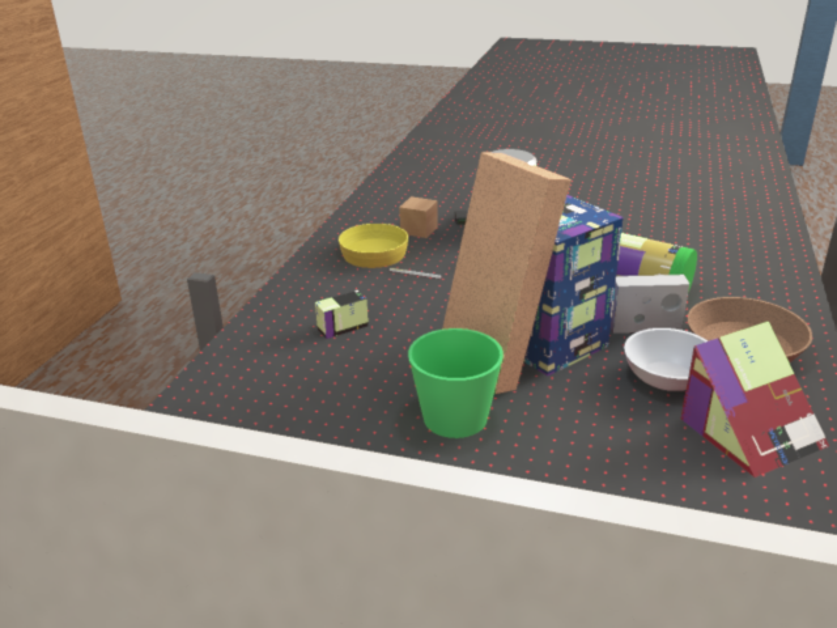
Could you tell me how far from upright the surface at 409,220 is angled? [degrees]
0
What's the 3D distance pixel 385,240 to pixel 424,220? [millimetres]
62
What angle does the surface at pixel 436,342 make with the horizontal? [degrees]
79
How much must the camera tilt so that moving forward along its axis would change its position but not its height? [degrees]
30
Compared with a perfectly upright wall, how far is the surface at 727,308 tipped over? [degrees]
27
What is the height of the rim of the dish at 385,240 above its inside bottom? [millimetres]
21
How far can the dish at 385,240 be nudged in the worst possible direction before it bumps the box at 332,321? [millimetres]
126
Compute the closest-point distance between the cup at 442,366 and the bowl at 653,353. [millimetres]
148
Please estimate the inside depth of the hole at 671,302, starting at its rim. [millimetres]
10
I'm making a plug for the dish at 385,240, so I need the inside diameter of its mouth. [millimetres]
92
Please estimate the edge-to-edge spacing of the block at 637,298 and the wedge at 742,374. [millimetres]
126
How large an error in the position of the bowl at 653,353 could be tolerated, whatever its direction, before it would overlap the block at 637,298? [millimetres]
43
